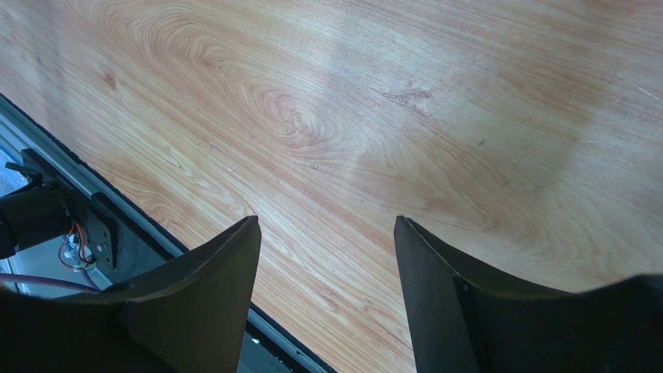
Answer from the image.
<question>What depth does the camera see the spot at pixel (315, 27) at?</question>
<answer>16.7 centimetres</answer>
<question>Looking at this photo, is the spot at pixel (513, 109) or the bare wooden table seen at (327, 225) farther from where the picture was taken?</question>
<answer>the bare wooden table seen at (327, 225)</answer>
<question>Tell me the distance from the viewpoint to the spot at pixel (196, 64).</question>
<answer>22.1 centimetres</answer>
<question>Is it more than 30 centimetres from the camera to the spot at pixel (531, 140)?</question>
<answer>no</answer>
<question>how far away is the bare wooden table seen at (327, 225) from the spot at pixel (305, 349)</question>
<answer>12.1 centimetres</answer>
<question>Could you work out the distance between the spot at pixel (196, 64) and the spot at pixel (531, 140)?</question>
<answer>20.1 centimetres</answer>
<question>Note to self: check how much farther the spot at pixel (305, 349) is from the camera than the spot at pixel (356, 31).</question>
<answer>10.7 centimetres</answer>
